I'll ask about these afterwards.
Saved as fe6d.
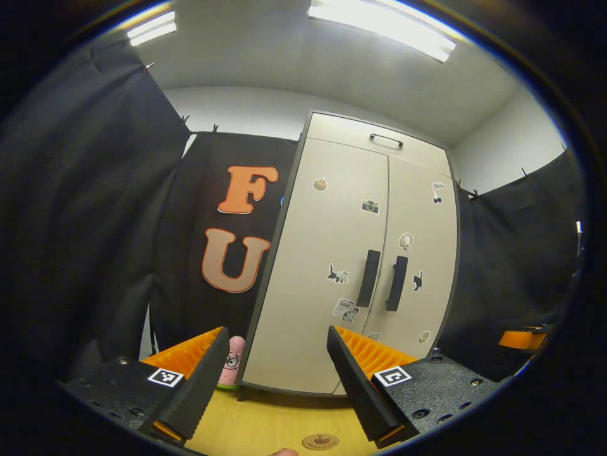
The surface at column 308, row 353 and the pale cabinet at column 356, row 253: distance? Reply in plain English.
The distance of the surface at column 308, row 353 from the pale cabinet at column 356, row 253 is about 29.7cm.
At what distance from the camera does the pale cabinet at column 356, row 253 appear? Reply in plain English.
The distance between the lens and the pale cabinet at column 356, row 253 is 46.4cm.
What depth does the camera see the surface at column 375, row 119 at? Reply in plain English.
The surface at column 375, row 119 has a depth from the camera of 155.9cm.
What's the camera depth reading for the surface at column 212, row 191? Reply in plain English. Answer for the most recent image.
The range from the camera to the surface at column 212, row 191 is 95.4cm.
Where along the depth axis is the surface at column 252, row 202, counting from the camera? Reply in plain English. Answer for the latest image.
The picture puts the surface at column 252, row 202 at a depth of 96.0cm.
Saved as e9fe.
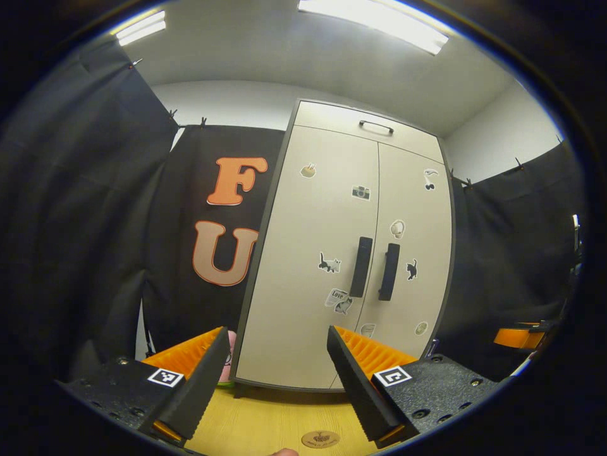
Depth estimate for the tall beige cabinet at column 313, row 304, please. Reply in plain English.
The distance between the lens and the tall beige cabinet at column 313, row 304 is 41.4cm.
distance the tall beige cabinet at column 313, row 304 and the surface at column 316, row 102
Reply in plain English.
Straight-line distance, the tall beige cabinet at column 313, row 304 to the surface at column 316, row 102: 71.1cm.
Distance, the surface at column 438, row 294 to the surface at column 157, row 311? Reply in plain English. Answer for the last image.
The 3D distance between the surface at column 438, row 294 and the surface at column 157, row 311 comes to 117.7cm.
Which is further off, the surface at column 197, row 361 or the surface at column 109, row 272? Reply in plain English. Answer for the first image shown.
Of the surface at column 197, row 361 and the surface at column 109, row 272, the one sitting further away is the surface at column 109, row 272.
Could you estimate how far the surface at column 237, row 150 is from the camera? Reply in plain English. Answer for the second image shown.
Seen from the camera, the surface at column 237, row 150 lies at a depth of 97.8cm.
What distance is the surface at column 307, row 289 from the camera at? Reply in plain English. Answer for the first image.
The surface at column 307, row 289 is at a depth of 43.8cm.
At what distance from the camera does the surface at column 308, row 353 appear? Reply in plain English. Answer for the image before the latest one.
In camera coordinates, the surface at column 308, row 353 has a depth of 39.2cm.
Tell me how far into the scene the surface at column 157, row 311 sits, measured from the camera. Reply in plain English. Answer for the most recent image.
Measured from the camera, the surface at column 157, row 311 is 74.1cm away.
